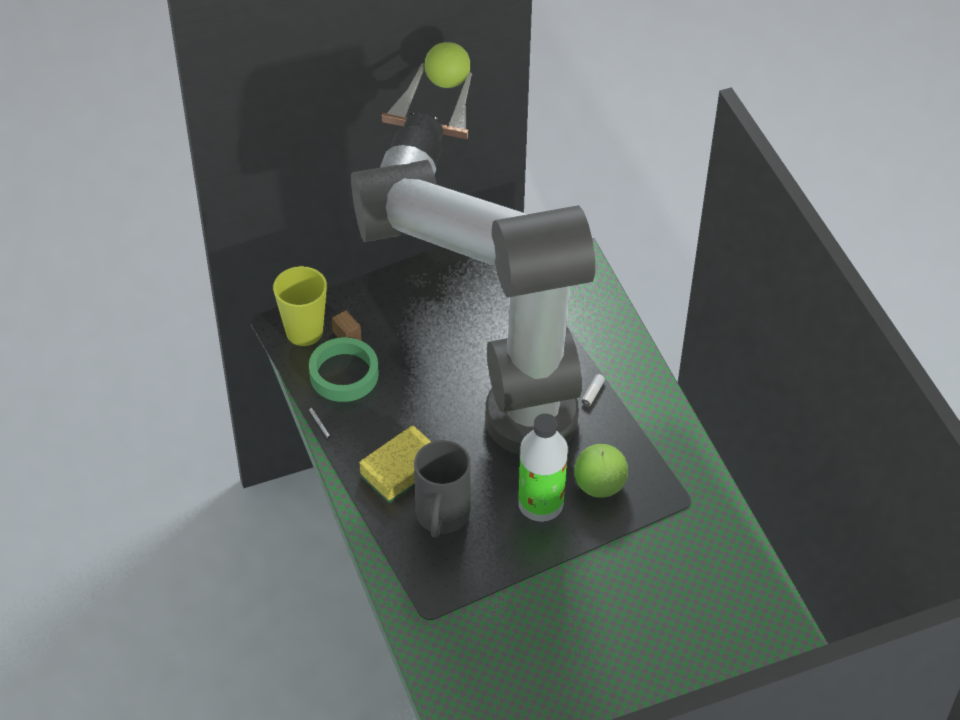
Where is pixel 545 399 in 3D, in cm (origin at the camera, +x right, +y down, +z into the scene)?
(8.7, 5.2, 252.8)

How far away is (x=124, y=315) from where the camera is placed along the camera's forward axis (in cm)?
376.7

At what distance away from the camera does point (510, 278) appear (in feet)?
7.57

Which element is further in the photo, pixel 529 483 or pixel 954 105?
pixel 954 105

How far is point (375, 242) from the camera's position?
313.5 cm

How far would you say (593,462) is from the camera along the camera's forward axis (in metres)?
2.52

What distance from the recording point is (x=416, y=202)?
2.53 metres

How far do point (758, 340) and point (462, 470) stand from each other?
59.1cm

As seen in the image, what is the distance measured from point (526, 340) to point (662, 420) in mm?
301

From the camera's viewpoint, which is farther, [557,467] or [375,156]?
[375,156]

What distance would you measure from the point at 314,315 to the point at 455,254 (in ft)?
0.90

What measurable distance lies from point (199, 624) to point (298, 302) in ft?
2.75

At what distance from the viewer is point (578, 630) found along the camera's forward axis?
2.43 m

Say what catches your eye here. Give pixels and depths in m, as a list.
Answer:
- battery (593, 390): 2.656 m
- block (346, 326): 2.702 m

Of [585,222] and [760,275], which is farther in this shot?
[760,275]

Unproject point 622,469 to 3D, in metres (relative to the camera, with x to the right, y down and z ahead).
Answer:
(0.189, 0.145, 2.522)

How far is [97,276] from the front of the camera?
3.83m

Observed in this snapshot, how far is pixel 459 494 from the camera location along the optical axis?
246.3cm
